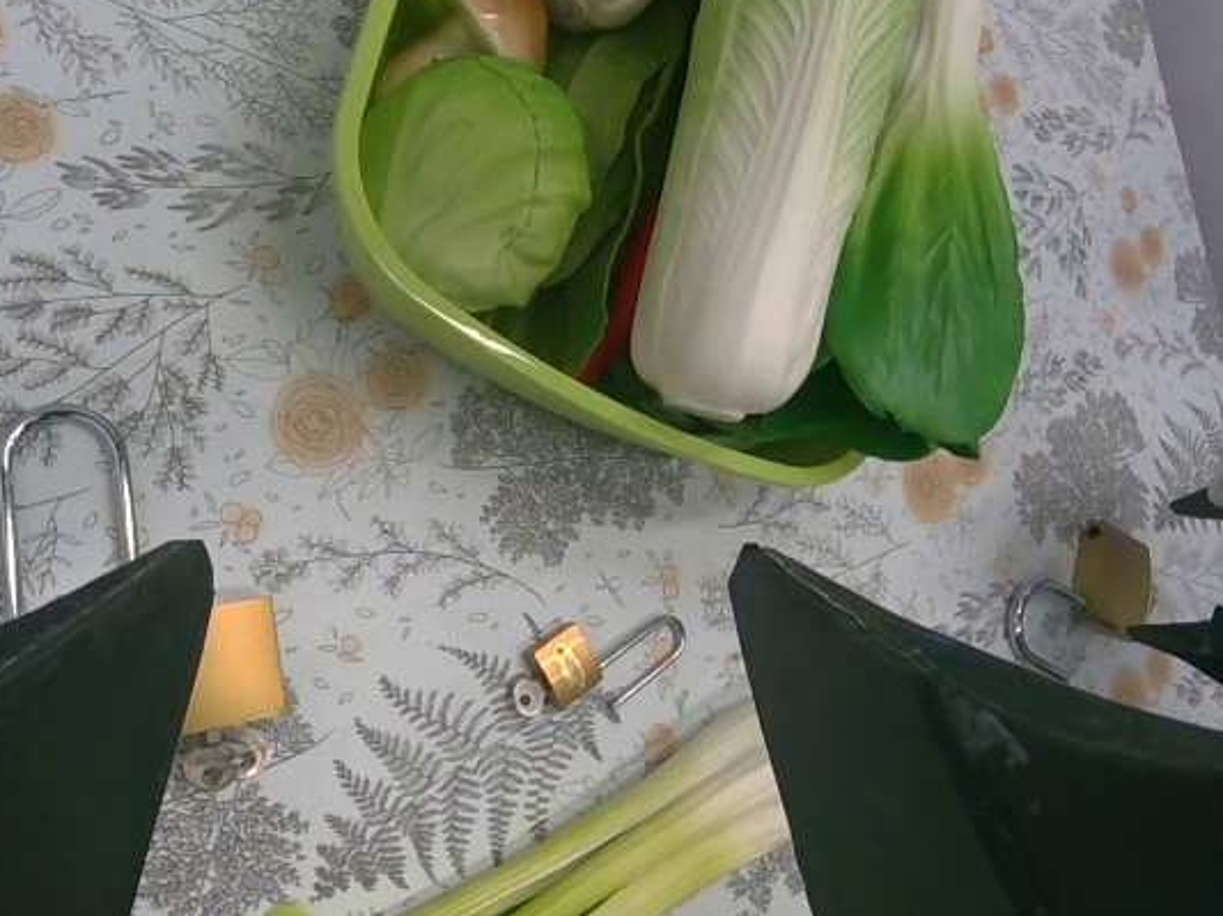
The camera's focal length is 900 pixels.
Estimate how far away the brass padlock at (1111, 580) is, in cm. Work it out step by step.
Real size ≈ 6.6 cm
Opposite edges: (1111, 526), (1111, 627)
Size in the image = 627 - 526 = 101 px
Distance = focal length · real size / size in the image = 900 · 6.6 / 101 = 58.8 cm
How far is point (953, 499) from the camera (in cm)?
53.5
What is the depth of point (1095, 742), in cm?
7.1
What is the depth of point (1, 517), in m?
0.32
